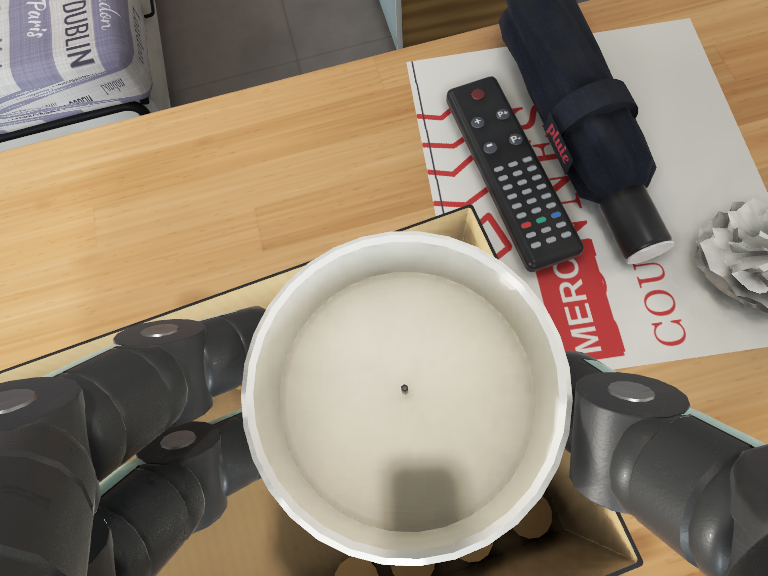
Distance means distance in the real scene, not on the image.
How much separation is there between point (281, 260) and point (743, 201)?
1.130 ft

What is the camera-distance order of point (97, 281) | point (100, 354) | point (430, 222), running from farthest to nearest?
point (97, 281) > point (430, 222) > point (100, 354)

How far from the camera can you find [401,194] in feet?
1.373

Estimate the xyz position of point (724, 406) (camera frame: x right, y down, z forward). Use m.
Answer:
(0.235, 0.082, 0.349)

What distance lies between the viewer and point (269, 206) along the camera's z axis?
1.386 ft

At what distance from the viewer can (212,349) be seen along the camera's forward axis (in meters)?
0.128

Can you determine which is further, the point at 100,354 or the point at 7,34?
the point at 7,34

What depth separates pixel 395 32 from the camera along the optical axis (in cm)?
153.0

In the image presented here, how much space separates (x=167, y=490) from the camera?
0.383 ft

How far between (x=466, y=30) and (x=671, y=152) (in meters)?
1.349

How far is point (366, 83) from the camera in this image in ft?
1.502

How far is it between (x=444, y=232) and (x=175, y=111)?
1.000 ft

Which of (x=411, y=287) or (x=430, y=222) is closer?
(x=411, y=287)

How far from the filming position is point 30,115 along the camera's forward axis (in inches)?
48.82

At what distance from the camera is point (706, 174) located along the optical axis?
0.407m

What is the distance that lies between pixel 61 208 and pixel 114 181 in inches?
1.94

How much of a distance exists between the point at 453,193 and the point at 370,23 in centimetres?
146.4

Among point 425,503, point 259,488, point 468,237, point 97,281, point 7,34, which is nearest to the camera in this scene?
point 425,503

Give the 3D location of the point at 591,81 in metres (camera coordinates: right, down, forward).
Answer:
(0.155, -0.154, 0.378)

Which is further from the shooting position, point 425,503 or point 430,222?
point 430,222

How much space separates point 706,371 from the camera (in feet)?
1.173

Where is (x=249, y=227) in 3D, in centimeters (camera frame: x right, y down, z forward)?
(-11.1, -5.0, 41.7)

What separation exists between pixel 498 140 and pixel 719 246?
0.177 m
